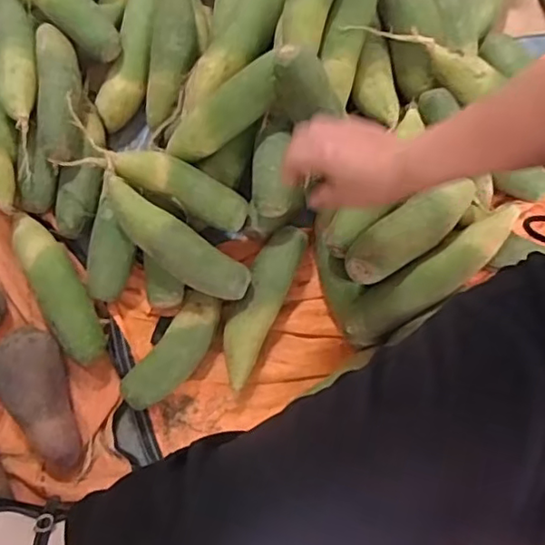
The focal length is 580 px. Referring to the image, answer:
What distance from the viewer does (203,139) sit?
2.321 ft

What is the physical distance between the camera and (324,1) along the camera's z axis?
2.318ft

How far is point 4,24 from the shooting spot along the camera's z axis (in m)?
0.77

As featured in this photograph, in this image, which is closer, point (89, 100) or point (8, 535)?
point (8, 535)

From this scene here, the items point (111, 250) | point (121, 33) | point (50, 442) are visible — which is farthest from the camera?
point (121, 33)

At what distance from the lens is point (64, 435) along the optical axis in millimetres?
633

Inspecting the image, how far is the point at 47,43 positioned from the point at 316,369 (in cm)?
55.3

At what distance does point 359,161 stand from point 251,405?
334 millimetres

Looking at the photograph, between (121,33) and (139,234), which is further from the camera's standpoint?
(121,33)

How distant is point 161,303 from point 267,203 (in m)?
0.17

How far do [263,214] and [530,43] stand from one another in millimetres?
520

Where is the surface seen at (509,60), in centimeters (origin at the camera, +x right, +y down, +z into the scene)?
(32.0, -28.8, 83.7)

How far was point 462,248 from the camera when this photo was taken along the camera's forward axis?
692mm

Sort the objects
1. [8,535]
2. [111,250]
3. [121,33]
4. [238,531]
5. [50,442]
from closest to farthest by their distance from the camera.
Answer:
[238,531] < [8,535] < [50,442] < [111,250] < [121,33]

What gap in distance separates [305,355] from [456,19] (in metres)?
0.47

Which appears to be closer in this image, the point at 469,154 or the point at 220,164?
the point at 469,154

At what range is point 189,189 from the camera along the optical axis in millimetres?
700

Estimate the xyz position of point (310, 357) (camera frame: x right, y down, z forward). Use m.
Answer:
(0.047, 0.108, 0.730)

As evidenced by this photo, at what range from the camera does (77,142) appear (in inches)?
29.25

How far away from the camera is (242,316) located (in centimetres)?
69.8

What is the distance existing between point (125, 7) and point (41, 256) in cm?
39.7

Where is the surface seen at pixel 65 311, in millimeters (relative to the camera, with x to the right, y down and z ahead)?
(-247, 47, 667)

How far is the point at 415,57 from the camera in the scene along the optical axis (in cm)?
75.8
